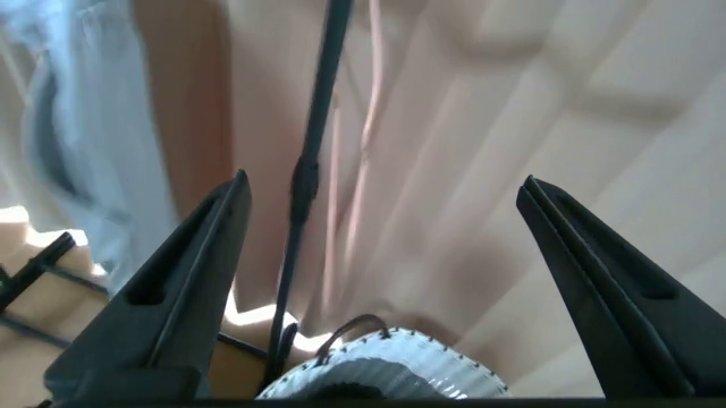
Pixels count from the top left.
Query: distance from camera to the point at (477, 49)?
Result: approximately 47.2 cm
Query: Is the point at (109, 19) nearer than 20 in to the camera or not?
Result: yes
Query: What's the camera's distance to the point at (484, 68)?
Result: approximately 49.1 cm
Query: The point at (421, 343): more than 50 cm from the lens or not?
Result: yes
